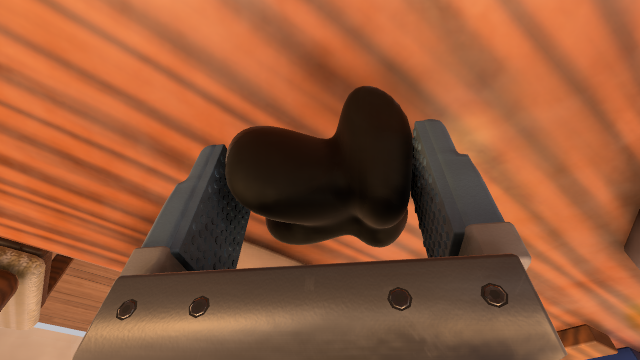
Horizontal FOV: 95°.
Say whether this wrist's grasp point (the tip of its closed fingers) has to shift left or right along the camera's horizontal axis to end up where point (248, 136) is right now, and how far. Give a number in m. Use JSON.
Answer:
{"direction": "left", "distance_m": 0.029}

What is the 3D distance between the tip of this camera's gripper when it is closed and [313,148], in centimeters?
1.2

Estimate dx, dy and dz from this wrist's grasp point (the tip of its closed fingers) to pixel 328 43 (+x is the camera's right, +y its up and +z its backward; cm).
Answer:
(0.4, 8.4, -6.3)

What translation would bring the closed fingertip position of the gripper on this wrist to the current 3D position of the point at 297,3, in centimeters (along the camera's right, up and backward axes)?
(-1.5, 10.0, -4.7)

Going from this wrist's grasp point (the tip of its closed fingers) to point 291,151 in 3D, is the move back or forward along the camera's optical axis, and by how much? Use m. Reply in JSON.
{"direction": "back", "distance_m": 0.018}

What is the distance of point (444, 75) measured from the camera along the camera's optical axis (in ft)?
0.678

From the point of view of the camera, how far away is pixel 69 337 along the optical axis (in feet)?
9.913

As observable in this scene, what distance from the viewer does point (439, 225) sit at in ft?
0.286

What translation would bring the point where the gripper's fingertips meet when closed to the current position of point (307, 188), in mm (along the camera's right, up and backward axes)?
(-6, -9, 23)

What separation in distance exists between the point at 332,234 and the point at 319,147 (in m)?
0.043

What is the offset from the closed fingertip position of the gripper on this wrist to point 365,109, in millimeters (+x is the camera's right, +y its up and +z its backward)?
(17, 23, 12)

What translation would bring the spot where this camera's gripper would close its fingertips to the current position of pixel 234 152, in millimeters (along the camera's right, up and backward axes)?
(-32, 4, 24)

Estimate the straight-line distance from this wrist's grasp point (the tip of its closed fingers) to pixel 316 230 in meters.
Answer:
0.029

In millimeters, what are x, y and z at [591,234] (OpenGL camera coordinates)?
(302, -61, -329)

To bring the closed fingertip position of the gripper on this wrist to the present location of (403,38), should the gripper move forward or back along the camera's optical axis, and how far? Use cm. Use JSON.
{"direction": "forward", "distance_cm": 5.9}

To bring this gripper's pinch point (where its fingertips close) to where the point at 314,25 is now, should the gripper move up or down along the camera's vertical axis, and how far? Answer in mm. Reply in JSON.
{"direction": "up", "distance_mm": 92}

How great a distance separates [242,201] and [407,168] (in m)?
0.060

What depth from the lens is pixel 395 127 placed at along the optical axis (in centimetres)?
11.3

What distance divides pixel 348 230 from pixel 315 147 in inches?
1.77

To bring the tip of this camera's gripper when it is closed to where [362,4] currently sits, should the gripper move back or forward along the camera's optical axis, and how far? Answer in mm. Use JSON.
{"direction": "forward", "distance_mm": 46}
